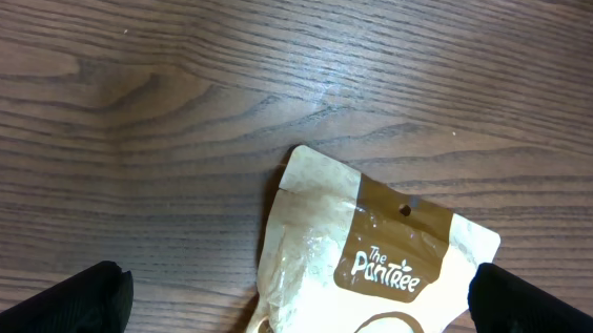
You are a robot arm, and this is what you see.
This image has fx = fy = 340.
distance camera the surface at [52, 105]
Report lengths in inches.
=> I'd say 6.8 inches.
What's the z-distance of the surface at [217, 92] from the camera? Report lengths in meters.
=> 0.183 meters or so.
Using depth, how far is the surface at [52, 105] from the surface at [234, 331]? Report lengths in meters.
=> Around 0.170 meters, point to point.
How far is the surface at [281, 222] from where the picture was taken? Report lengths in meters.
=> I'd estimate 0.190 meters.
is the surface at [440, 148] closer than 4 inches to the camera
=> nope
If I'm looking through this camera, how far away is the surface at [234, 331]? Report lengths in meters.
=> 0.220 meters from the camera.
